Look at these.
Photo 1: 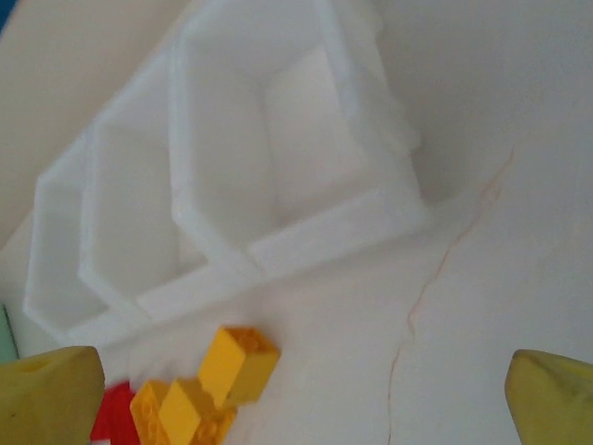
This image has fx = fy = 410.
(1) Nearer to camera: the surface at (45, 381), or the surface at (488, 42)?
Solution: surface at (45, 381)
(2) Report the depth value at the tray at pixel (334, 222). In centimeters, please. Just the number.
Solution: 20.6
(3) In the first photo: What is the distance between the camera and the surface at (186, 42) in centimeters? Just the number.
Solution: 27.4
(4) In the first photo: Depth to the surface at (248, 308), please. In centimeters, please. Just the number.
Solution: 29.3
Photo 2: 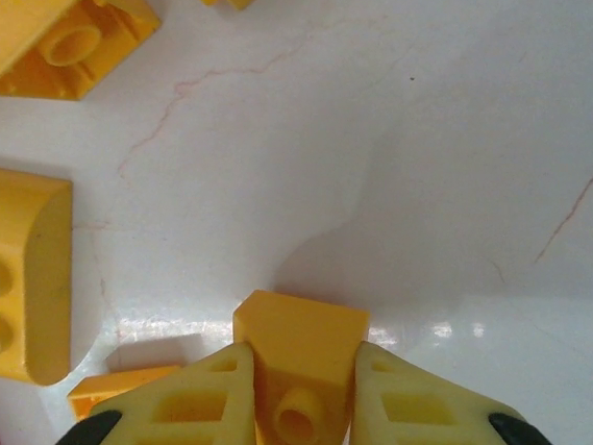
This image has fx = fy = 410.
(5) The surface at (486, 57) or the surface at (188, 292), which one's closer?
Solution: surface at (486, 57)
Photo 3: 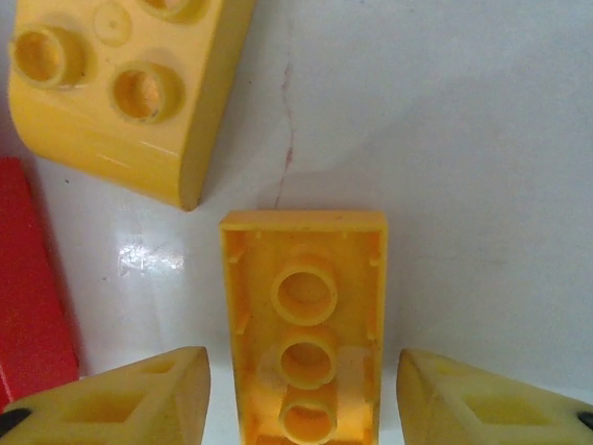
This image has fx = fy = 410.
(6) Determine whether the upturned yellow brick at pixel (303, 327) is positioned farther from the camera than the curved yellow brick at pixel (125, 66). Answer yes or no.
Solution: yes
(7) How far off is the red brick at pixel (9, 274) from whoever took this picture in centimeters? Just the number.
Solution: 8.5
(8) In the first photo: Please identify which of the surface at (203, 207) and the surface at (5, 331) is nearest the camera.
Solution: surface at (203, 207)
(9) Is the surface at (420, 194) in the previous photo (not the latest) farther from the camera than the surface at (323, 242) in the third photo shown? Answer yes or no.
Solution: yes
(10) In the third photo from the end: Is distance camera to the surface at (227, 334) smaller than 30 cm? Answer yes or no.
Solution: yes
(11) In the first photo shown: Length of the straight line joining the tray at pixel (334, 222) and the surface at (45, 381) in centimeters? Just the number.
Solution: 14.9
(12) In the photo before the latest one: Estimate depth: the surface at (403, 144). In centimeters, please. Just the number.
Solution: 10.2
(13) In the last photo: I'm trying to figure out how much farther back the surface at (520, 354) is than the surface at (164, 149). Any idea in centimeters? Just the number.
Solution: 2.6
